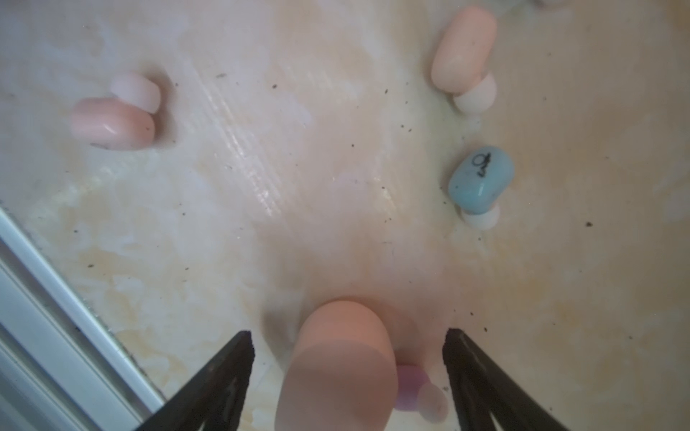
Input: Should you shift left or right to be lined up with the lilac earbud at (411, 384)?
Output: I'd say right.
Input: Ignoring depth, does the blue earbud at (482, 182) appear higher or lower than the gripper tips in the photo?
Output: The blue earbud at (482, 182) is higher in the photo.
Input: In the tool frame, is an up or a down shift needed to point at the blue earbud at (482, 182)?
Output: It's up in the gripper's frame.
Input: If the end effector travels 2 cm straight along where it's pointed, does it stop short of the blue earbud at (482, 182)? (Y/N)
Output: N
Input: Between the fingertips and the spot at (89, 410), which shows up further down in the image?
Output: The spot at (89, 410) is further down in the image.
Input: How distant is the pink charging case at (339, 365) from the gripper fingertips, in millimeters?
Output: That's about 14 mm.
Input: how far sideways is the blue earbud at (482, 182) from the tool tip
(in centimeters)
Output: Close to 4.2 cm to the right.
